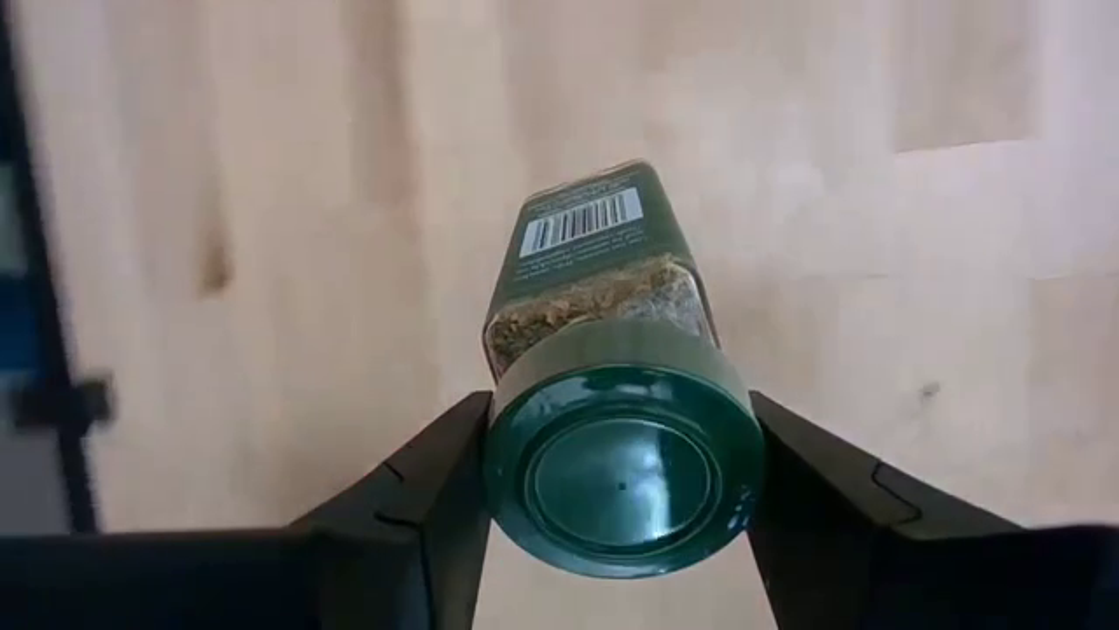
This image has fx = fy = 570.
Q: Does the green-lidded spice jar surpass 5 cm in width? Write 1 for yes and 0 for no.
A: 0
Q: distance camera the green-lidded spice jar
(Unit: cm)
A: 8.0
